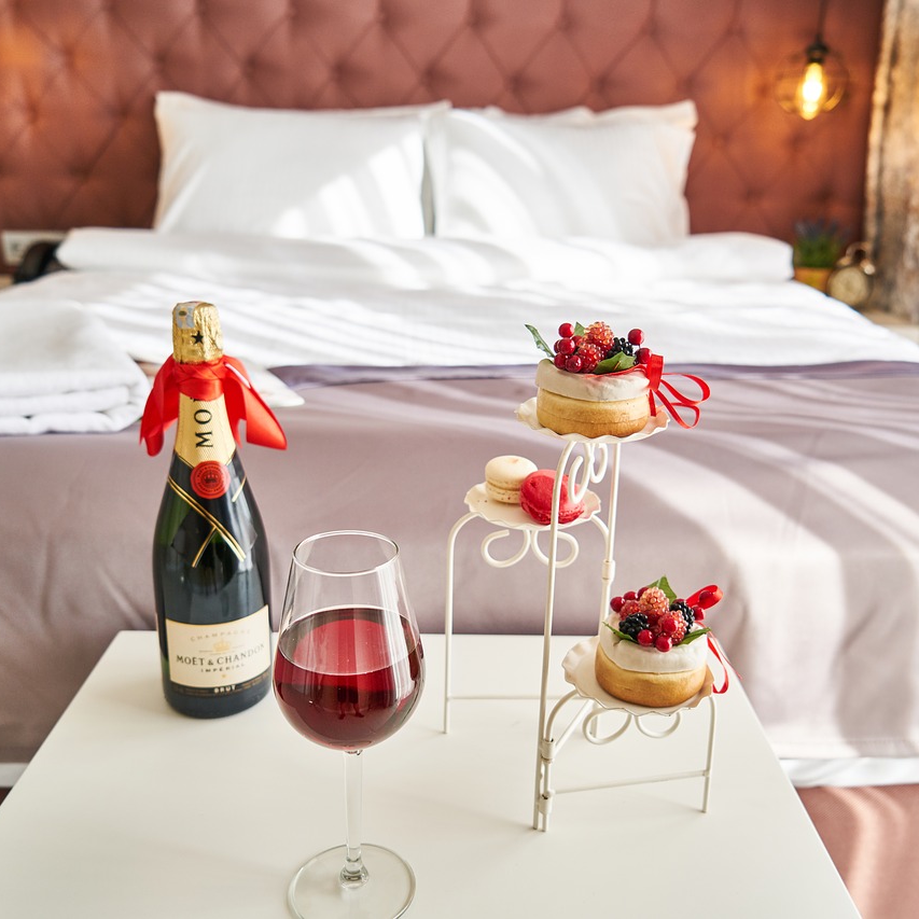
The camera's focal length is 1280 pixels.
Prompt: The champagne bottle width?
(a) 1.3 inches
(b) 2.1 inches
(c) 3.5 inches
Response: c

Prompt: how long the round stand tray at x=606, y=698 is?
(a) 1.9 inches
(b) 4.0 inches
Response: b

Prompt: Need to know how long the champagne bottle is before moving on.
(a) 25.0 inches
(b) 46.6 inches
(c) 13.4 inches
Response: c

